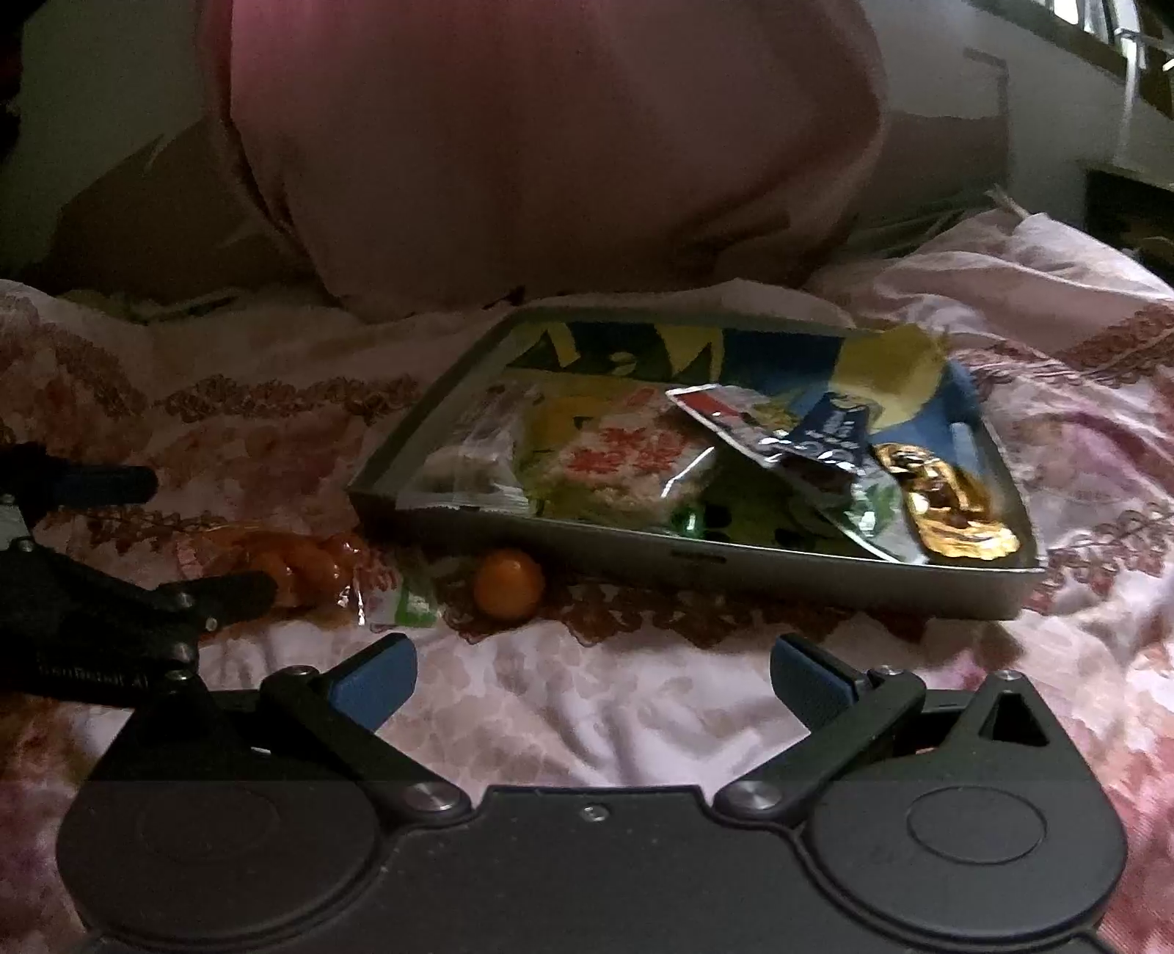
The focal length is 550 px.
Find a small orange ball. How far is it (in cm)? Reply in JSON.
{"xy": [507, 581], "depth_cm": 23.8}
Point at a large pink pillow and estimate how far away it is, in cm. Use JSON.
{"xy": [446, 153], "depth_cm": 56.1}
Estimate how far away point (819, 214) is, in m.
0.514
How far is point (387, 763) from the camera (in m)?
0.062
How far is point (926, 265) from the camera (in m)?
0.417
